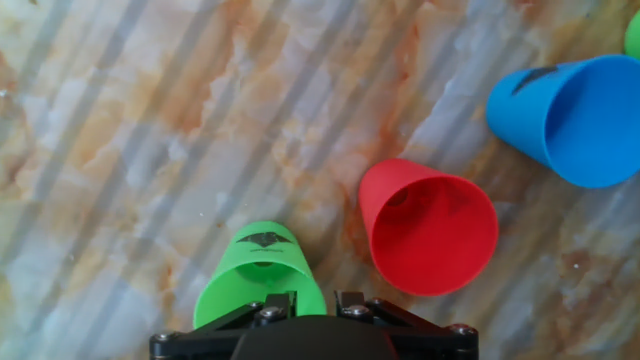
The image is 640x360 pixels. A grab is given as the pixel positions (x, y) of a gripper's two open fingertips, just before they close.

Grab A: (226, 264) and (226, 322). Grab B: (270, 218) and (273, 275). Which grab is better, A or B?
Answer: B

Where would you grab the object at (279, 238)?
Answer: [[267, 216], [268, 276]]

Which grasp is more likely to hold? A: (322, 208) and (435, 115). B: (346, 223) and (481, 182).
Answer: B

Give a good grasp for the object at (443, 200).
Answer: [[366, 267], [473, 171]]

